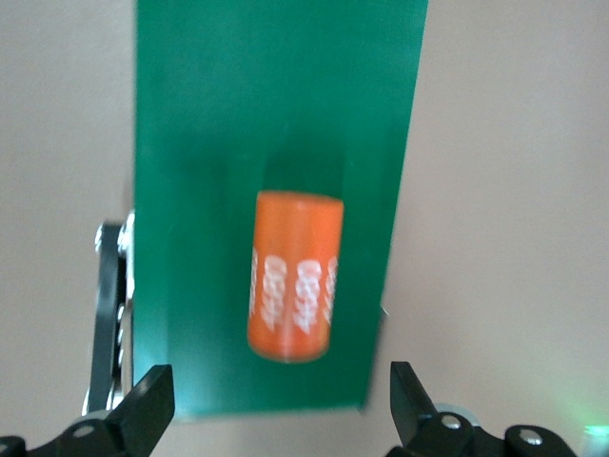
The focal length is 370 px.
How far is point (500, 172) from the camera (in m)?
0.311
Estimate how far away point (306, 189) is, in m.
0.208
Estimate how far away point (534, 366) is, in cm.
36.5
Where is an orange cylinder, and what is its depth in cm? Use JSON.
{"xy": [299, 226], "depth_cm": 17.3}
